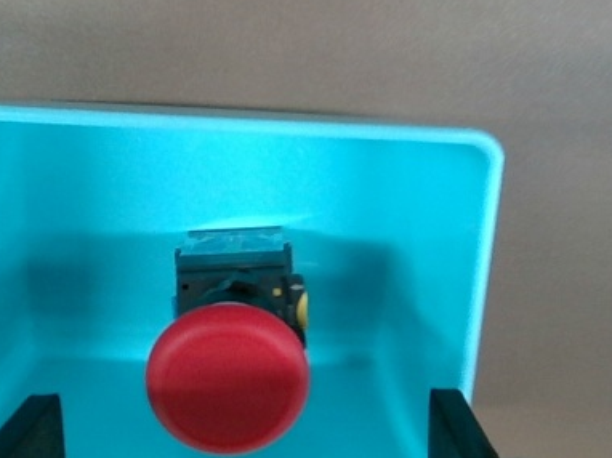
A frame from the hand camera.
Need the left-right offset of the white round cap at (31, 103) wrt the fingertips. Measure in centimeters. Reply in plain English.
I don't see a white round cap.
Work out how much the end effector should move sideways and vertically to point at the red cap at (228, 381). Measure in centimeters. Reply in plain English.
Shift it 0.4 centimetres left and 1.5 centimetres up.
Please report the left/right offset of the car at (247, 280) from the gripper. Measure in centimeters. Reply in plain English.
I'd need a view that shows the car, and this one doesn't.
